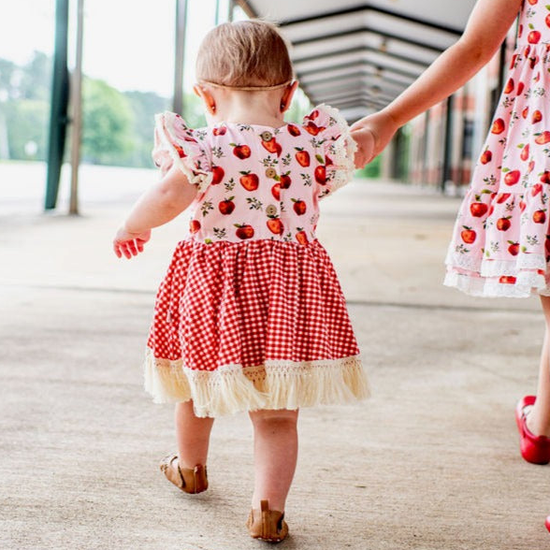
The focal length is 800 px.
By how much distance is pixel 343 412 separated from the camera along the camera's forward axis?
1.94 meters

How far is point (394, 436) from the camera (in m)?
1.78

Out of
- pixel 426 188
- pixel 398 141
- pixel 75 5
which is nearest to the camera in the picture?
pixel 75 5

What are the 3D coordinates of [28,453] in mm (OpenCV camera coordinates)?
(-487, 352, 1586)

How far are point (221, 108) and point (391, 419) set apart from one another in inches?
34.9

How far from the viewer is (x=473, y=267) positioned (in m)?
1.53

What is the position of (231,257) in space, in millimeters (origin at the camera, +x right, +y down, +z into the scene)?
(-73, -29, 1341)

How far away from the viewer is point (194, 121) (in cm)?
1329

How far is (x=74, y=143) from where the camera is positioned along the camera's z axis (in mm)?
6929

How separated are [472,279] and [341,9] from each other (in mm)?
13115

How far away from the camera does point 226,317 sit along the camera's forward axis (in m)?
1.29

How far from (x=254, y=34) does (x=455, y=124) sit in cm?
3040

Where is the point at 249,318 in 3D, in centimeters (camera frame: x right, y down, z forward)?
(-4, 7, 131)

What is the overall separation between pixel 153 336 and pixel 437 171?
27404 millimetres

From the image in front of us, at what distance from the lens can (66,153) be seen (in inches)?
303

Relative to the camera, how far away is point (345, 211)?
9435 mm

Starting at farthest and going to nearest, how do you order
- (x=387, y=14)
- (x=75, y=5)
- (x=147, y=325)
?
(x=387, y=14) > (x=75, y=5) > (x=147, y=325)

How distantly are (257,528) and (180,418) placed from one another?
276 mm

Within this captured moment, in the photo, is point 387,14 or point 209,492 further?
point 387,14

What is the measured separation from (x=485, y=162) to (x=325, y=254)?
1.21ft

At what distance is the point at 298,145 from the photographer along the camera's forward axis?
1405 mm

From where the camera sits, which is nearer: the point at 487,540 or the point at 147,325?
the point at 487,540

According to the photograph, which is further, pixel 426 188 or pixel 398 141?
pixel 398 141
